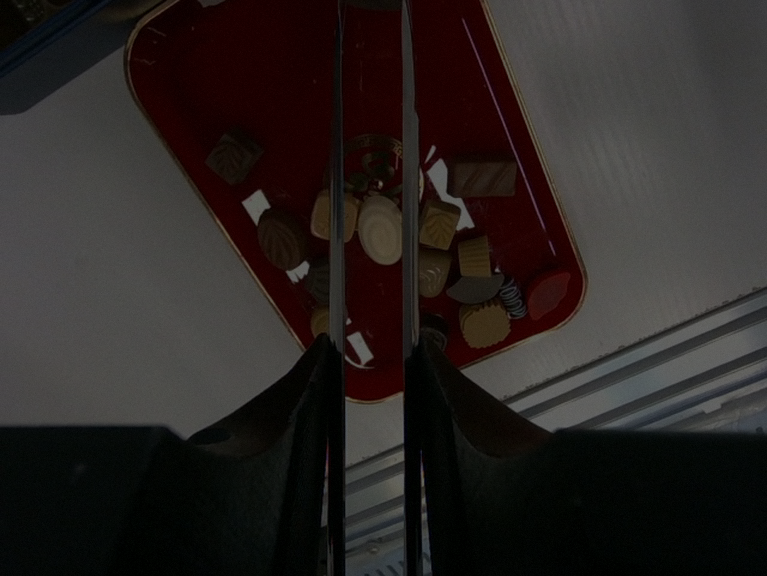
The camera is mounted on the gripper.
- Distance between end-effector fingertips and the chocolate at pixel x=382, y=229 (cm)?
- About 11.9 cm.
